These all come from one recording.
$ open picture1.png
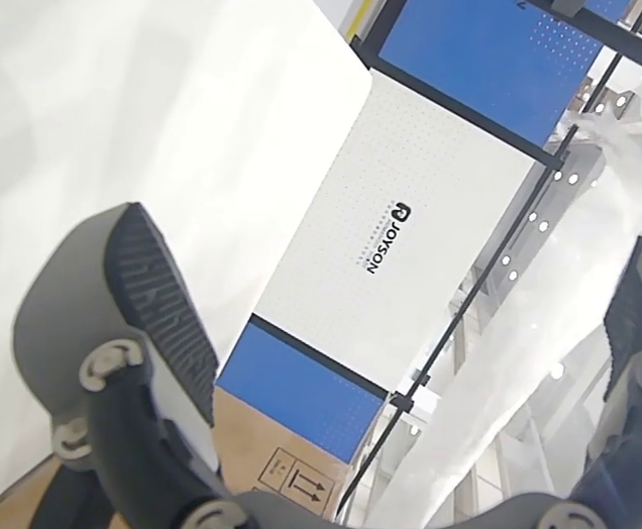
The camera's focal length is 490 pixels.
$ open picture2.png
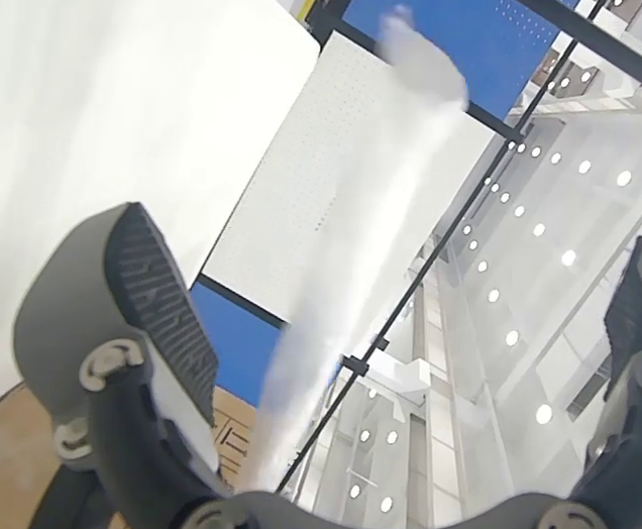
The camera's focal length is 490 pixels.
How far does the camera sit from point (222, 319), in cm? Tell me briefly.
Looks like 283.1 centimeters.
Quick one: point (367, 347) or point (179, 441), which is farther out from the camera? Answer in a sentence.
Point (367, 347) is farther.
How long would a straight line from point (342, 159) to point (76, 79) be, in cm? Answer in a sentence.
My estimate is 228.8 centimeters.
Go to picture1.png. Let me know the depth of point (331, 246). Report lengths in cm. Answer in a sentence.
It's about 257.2 centimeters away.
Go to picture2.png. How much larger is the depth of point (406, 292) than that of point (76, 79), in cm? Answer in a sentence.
Point (406, 292) is farther by 237.9 centimeters.
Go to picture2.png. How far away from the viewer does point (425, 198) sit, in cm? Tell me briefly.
Maybe 239.9 centimeters.
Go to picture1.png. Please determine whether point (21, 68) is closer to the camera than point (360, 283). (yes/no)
Yes
